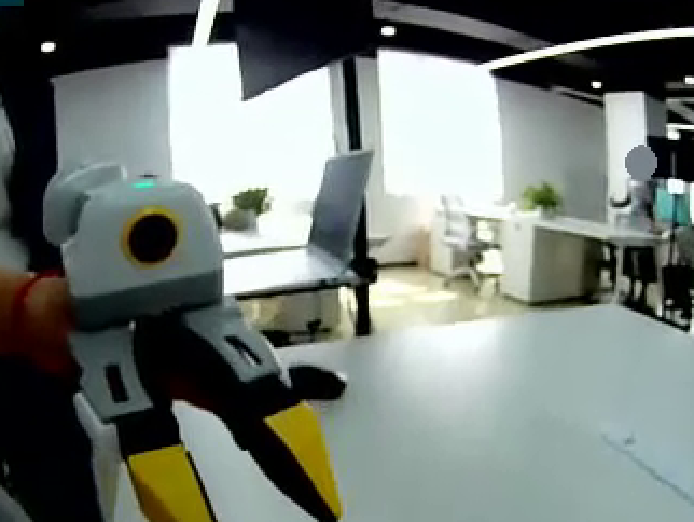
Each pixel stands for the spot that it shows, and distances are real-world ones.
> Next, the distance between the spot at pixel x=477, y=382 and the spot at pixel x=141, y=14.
4.07m
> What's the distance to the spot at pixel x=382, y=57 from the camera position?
4.92m
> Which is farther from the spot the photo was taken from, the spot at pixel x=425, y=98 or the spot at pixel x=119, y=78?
The spot at pixel x=425, y=98
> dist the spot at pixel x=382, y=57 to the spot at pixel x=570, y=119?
2.91m
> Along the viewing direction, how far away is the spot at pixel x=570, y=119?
5.84m
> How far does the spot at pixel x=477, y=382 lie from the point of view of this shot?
0.66m
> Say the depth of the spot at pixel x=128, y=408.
0.15m
